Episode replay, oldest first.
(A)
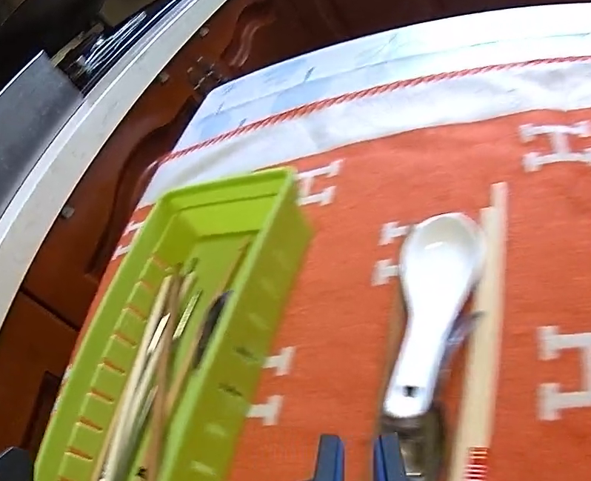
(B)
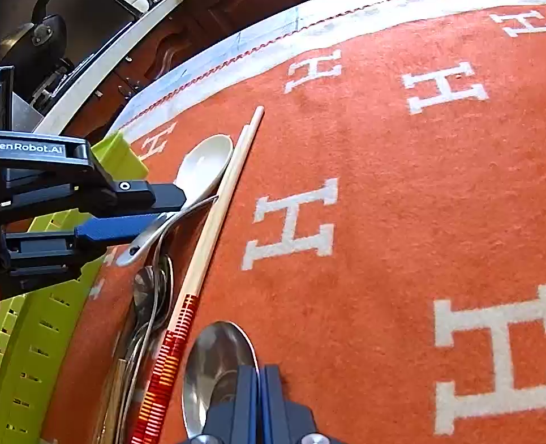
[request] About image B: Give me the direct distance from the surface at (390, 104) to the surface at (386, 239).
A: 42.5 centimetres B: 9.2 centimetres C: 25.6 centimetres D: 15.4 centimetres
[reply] B
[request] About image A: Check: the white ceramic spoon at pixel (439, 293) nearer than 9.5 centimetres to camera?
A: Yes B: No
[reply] B
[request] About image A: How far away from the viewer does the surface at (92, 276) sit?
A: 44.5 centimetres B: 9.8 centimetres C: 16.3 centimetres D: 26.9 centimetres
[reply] A
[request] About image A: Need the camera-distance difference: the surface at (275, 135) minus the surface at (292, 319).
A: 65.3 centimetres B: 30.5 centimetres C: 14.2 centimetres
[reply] C
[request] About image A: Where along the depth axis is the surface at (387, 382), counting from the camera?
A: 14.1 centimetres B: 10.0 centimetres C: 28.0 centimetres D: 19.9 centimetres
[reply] D
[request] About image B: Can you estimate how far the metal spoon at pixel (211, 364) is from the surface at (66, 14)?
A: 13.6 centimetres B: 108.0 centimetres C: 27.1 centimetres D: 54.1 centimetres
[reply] B
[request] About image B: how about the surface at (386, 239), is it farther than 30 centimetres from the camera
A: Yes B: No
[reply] B
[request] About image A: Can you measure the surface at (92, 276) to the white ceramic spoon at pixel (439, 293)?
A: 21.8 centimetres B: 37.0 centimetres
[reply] B
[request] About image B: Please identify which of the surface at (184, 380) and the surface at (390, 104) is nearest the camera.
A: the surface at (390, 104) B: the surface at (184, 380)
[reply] B
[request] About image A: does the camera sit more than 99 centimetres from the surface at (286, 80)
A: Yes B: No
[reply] B
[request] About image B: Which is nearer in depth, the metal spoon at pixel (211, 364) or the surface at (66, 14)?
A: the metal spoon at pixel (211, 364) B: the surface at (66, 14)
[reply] A
